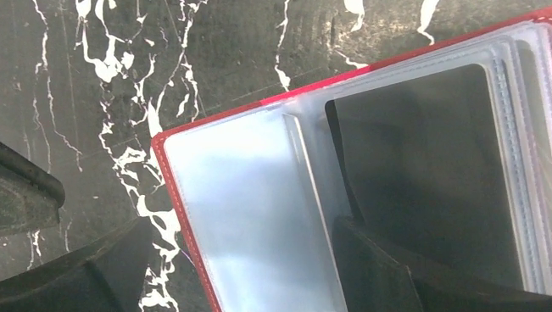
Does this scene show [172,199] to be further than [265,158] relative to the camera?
Yes

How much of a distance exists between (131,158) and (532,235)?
0.562ft

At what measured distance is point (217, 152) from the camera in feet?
0.497

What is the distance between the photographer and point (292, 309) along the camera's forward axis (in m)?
0.159

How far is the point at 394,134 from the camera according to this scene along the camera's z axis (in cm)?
12.9

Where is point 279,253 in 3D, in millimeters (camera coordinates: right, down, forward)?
(1, 41, 154)

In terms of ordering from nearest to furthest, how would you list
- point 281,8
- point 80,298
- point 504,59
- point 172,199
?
point 80,298
point 504,59
point 281,8
point 172,199

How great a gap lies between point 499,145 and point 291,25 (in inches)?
3.30

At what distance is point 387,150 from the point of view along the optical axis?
0.130 m

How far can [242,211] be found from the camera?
15.4 cm

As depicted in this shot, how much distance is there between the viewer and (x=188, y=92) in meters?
0.166

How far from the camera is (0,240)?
23.5 cm

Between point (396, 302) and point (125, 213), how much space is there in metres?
0.152

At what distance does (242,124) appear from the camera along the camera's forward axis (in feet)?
0.483

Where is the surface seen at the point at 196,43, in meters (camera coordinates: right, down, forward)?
(-0.035, -0.048, 0.159)

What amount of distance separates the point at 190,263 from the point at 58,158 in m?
0.097

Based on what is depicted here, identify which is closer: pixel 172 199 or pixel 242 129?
pixel 242 129

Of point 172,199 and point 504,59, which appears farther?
point 172,199

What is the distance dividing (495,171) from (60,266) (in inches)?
5.19

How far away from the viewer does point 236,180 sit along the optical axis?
15.2cm

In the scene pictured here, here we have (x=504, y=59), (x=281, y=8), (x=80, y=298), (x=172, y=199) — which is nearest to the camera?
(x=80, y=298)

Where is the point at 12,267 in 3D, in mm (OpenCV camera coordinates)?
(-185, 78, 237)

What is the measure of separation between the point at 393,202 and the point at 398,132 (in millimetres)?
24
